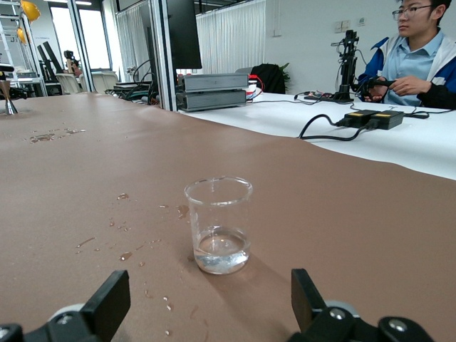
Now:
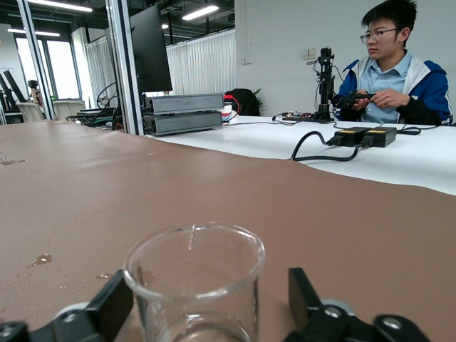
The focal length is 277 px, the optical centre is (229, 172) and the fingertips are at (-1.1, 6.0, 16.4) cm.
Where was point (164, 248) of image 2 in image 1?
[199, 189]
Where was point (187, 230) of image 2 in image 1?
[210, 181]
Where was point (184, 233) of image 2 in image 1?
[208, 182]
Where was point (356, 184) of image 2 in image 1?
[349, 161]
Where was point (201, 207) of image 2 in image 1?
[224, 171]
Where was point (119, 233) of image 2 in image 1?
[167, 184]
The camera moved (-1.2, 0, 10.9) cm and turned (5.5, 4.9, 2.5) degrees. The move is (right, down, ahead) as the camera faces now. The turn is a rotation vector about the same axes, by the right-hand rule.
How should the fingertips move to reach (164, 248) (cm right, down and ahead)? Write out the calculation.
In image 1: (199, 189)
Lens distortion: small
Without the rotation = (199, 189) rotated by (-5.5, -4.9, -2.5) degrees = (176, 218)
Shift in y = 218 - 248 = -30 px
Pixels from centre = 218 - 172 = 46 px
Depth = (focal length × move down - pixels from centre × move ahead) / shift = (277 × 0 - 46 × 10.9) / (-30) = (0 - 501.4) / (-30) = -501.4 / (-30) = 16.7 cm
Right of the camera = (x - centre x) × depth / focal length = (164 - 229) × 16.7 / 277 = -3.9 cm
Down from the camera = (y - centre y) × depth / focal length = (248 - 172) × 16.7 / 277 = 4.6 cm
Offset = (right, down, depth) - fingertips = (-3.9, 4.6, 16.7) - (-1.1, 6.0, 16.4) = (-2.8, -1.4, 0.3) cm
Is that point where the fingertips would close? maybe
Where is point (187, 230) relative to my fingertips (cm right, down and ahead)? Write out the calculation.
In image 1: (210, 181)
Lens distortion: small
Without the rotation = (210, 181) rotated by (-5.5, -4.9, -2.5) degrees = (187, 209)
Shift in y = 209 - 230 = -21 px
Pixels from centre = 209 - 172 = 37 px
Depth = (focal length × move down - pixels from centre × move ahead) / shift = (277 × 0 - 37 × 10.9) / (-21) = (0 - 403.3) / (-21) = -403.3 / (-21) = 19.2 cm
Right of the camera = (x - centre x) × depth / focal length = (187 - 229) × 19.2 / 277 = -2.9 cm
Down from the camera = (y - centre y) × depth / focal length = (230 - 172) × 19.2 / 277 = 4.0 cm
Offset = (right, down, depth) - fingertips = (-2.9, 4.0, 19.2) - (-1.1, 6.0, 16.4) = (-1.8, -2.0, 2.8) cm
Is that point where the fingertips would close? no
